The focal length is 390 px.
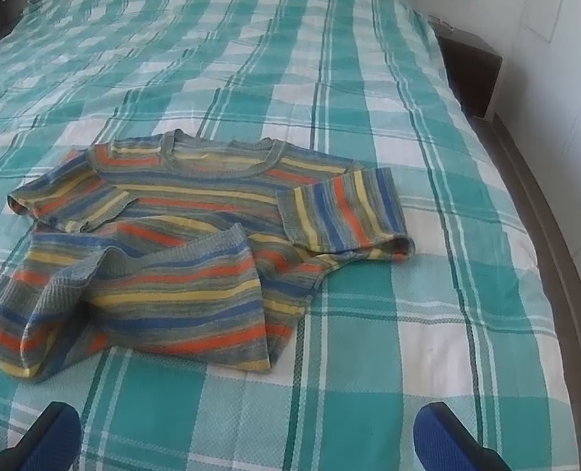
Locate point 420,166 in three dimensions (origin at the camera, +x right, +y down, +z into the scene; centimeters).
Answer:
(19.1, -10.4, 55.1)

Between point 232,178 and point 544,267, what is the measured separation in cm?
115.9

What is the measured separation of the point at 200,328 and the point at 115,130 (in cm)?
42.8

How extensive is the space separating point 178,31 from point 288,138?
806 millimetres

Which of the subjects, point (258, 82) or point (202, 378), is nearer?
point (202, 378)

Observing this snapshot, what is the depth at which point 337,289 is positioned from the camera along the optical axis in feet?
1.280

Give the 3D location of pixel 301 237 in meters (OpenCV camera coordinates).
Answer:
(0.012, 0.002, 0.432)

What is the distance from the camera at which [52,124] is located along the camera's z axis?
1.968ft

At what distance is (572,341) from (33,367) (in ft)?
4.254

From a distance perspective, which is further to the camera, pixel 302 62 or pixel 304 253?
pixel 302 62

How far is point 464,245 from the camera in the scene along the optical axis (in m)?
0.446

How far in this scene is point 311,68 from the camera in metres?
0.863

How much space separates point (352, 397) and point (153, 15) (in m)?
1.431

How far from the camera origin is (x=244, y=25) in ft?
3.669

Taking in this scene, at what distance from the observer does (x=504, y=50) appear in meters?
1.667

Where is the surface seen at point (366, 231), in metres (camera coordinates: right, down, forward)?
(0.086, -0.006, 0.436)

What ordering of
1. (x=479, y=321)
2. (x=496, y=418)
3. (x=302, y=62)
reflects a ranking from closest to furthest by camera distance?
(x=496, y=418)
(x=479, y=321)
(x=302, y=62)

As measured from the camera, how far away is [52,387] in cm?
28.1

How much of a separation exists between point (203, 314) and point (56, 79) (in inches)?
31.97

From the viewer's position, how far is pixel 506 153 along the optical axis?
66.54 inches

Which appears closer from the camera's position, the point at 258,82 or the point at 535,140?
the point at 258,82

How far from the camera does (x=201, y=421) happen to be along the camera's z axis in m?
0.282

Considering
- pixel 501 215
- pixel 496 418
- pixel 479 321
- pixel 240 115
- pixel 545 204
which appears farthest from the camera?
pixel 545 204
